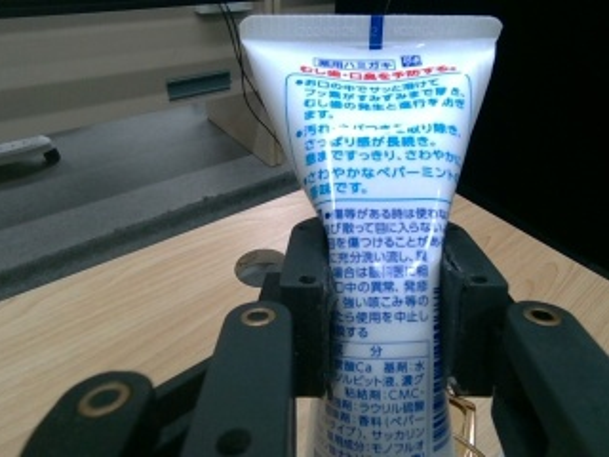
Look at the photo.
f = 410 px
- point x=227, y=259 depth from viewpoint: 38cm
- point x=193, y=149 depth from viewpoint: 170cm
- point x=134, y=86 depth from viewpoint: 121cm
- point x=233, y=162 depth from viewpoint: 164cm
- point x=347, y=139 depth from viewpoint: 9cm
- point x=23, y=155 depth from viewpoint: 150cm
